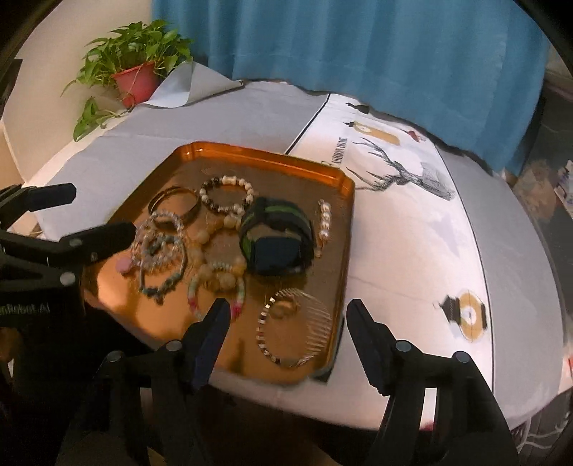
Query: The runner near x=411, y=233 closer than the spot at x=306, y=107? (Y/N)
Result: Y
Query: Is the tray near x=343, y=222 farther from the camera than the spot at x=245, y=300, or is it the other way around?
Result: tray near x=343, y=222
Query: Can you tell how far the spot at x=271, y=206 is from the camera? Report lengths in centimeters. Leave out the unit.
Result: 14.5
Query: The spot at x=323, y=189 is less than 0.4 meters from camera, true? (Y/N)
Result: Y
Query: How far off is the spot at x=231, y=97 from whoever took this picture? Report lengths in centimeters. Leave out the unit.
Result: 48.5
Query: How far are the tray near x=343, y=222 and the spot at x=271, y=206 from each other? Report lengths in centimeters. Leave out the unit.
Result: 11.2
